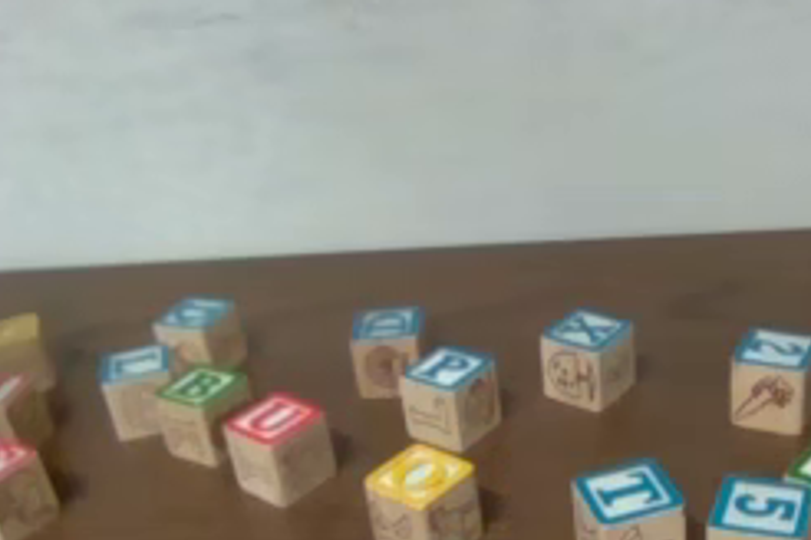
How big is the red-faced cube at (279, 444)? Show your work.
Actual span ≈ 4.0 cm
Opposite edges: (265, 401), (297, 498)
Apparent span = sqrt((297 - 265)^2 + (498 - 401)^2) = 102 px
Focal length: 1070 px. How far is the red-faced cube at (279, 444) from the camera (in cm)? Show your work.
Depth = focal length * actual span / apparent span = 1070 * 4.0 / 102 = 42.0 cm
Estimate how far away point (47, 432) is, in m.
0.486
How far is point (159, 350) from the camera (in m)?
0.482
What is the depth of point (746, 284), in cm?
54.2
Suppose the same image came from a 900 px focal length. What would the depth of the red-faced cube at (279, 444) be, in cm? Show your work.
Depth = focal length * actual span / apparent span = 900 * 4.0 / 102 = 35.3 cm
